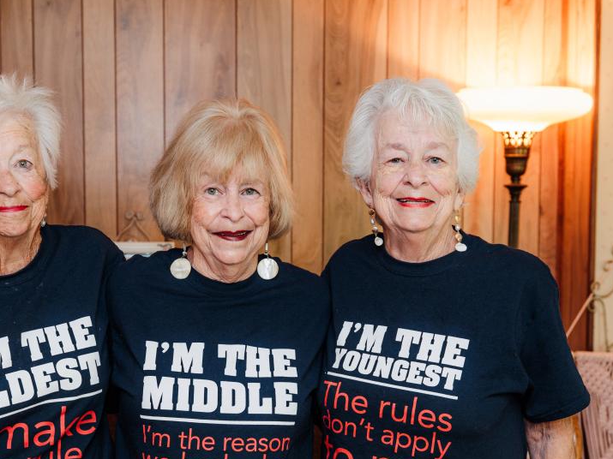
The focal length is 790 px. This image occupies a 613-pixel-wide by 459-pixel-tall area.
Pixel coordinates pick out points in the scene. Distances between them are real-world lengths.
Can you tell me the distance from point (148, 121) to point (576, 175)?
1.47m

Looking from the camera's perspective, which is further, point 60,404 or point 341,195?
point 341,195

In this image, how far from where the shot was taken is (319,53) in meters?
2.69

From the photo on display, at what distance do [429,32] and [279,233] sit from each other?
1.50 metres

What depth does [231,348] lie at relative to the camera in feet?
4.42

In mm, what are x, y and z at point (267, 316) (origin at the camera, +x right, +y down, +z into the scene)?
(-69, 155, 1411)

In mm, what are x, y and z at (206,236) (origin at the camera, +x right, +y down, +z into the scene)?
(-180, 13, 1414)

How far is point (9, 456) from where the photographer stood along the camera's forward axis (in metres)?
1.29

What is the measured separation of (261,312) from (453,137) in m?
0.46

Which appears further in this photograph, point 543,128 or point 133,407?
point 543,128

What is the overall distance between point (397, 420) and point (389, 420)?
13 millimetres

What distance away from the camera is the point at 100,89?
2.53 metres

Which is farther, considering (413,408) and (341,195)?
(341,195)

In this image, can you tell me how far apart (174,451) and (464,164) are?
2.36ft

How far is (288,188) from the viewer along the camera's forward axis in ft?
4.87

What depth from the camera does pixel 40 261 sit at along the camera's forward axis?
1403mm

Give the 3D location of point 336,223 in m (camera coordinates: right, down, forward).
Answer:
(0.10, -0.02, 2.73)

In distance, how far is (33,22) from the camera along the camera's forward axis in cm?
248

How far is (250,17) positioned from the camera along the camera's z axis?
104 inches

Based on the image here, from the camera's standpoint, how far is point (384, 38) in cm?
274

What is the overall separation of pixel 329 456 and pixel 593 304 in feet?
5.50
